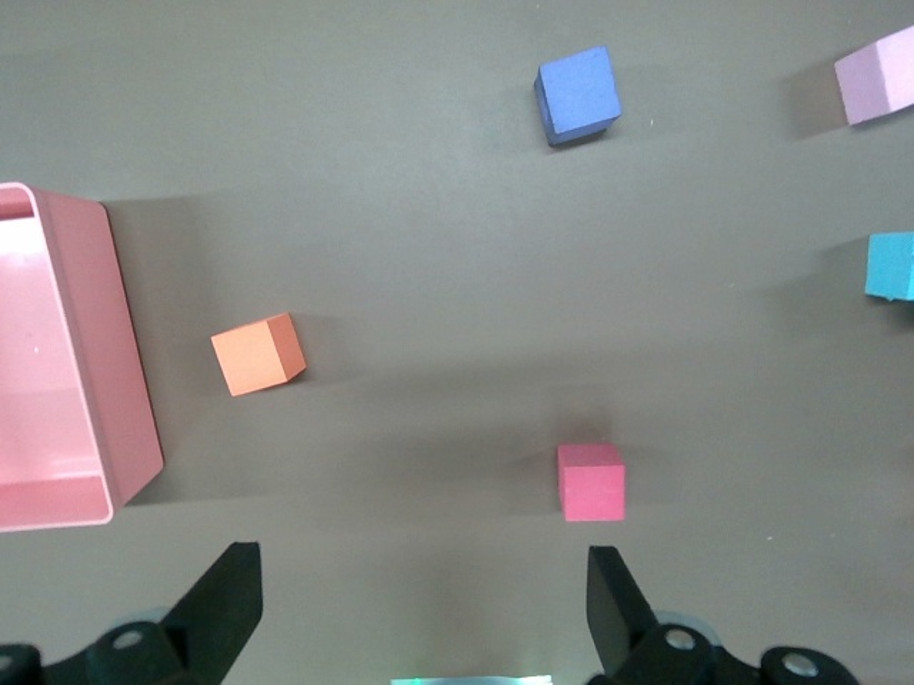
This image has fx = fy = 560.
### Is the pink cube at (591, 470) inside 93 centimetres of the manipulator's finger tips?
a. Yes
b. No
a

### Is the block at (576, 84) inside 30 centimetres of the manipulator's finger tips?
a. Yes
b. No
b

